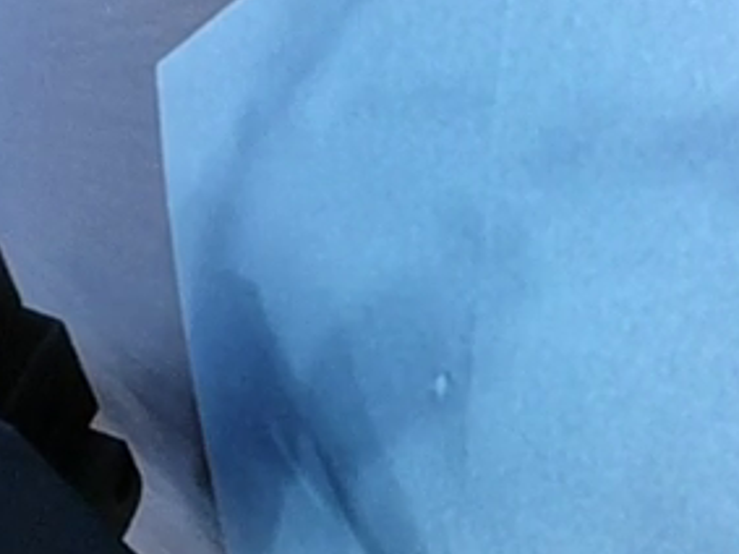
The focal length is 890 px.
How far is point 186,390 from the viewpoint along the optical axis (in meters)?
0.159

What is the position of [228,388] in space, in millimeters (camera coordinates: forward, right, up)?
(146, -24, -18)

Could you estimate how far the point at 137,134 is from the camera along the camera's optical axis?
0.168 meters

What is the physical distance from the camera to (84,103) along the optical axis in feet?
0.624

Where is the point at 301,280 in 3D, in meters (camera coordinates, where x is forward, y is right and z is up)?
(0.126, -0.010, -0.001)

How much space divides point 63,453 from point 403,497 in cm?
6.9

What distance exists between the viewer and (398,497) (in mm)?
113

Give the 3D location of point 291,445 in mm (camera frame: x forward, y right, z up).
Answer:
(132, -12, -25)

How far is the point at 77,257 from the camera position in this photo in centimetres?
19.9

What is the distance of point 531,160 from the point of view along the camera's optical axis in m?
0.092

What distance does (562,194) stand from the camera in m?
0.089

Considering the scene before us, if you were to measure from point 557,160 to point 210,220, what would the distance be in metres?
0.073

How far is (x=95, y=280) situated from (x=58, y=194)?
0.030 metres

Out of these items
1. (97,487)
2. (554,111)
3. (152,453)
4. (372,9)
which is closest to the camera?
(554,111)

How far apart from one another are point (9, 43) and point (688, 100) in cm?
21.5

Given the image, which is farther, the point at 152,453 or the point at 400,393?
the point at 152,453

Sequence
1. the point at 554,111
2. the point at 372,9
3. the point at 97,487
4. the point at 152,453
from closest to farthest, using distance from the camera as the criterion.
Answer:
1. the point at 554,111
2. the point at 372,9
3. the point at 97,487
4. the point at 152,453

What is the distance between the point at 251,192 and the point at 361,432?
0.042 metres

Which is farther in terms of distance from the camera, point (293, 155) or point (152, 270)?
point (152, 270)

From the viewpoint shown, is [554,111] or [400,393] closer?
[554,111]

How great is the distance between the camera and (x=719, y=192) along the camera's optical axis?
0.075 metres

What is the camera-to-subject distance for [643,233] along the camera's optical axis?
8.2 cm

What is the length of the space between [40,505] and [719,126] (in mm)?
85
